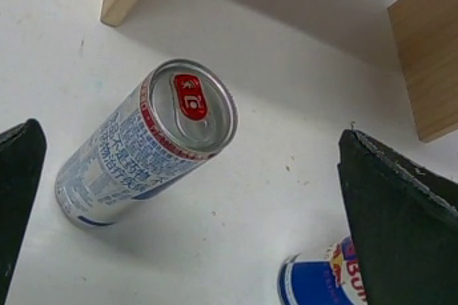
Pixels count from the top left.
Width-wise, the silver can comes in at 0.05 m.
